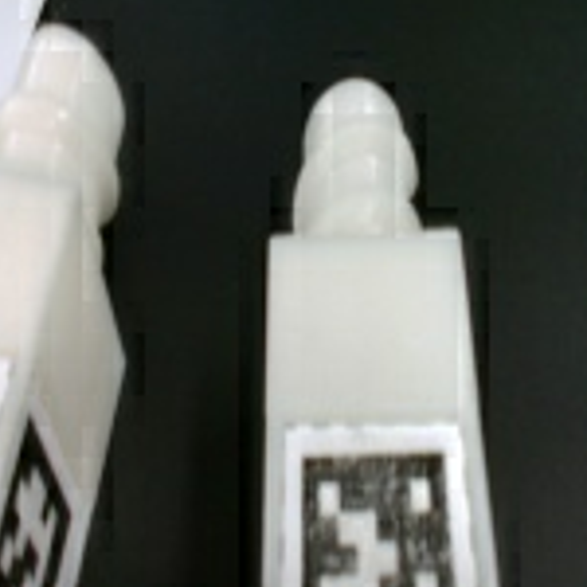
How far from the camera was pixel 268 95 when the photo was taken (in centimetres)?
14.5

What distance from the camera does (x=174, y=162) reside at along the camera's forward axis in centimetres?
13.8

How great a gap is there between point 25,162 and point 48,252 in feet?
0.06

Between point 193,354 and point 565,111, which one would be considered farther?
point 565,111

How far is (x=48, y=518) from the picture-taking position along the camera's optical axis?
9.5 centimetres

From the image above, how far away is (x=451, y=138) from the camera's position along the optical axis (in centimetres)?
13.9

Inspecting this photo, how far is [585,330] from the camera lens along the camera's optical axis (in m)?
0.12

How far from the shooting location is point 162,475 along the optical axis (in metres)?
0.11

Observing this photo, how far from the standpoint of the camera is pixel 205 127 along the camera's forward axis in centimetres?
14.1

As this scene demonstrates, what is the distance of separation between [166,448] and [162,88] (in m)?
0.05

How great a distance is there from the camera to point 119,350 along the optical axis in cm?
11.5

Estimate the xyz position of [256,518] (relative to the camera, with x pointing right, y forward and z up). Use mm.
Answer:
(-7, 109, -22)

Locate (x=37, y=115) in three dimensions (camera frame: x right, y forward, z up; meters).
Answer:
(-0.044, 0.111, 0.017)

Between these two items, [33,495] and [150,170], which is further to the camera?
[150,170]

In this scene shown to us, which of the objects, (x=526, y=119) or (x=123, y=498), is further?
(x=526, y=119)

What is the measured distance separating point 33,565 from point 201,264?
0.159ft

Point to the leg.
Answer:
(381, 405)
